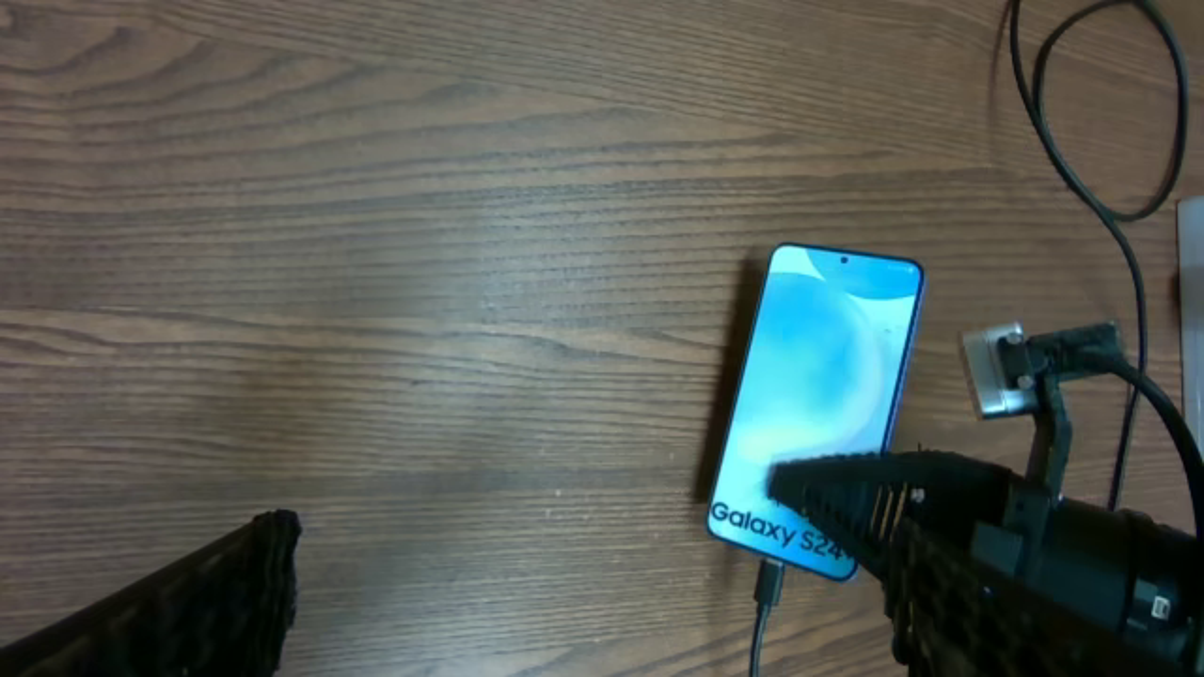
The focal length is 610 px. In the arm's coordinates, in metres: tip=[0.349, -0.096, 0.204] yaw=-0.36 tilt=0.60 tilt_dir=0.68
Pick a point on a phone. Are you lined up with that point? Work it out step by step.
Phone: at (838, 309)
Going straight down, the gripper lands at: (457, 429)
Gap right in the picture ≈ 0.179 m
Gap up in the picture ≈ 0.061 m
Picture right, in the arm's axes = (cos(yaw), sin(yaw)) = (cos(-0.36), sin(-0.36)) = (0.936, -0.352)
Picture up, in the arm's axes = (-sin(yaw), cos(yaw)) = (0.352, 0.936)
Move = gap right × picture right + gap up × picture up = 0.179 × (0.936, -0.352) + 0.061 × (0.352, 0.936) = (0.189, -0.006) m
Target = tip + move = (0.349, -0.096) + (0.189, -0.006) = (0.538, -0.102) m
Distance to move = √(0.189² + (-0.006)²) = 0.189 m
Lined up (within 0.02 m)? 0.189 ≥ 0.02, so no
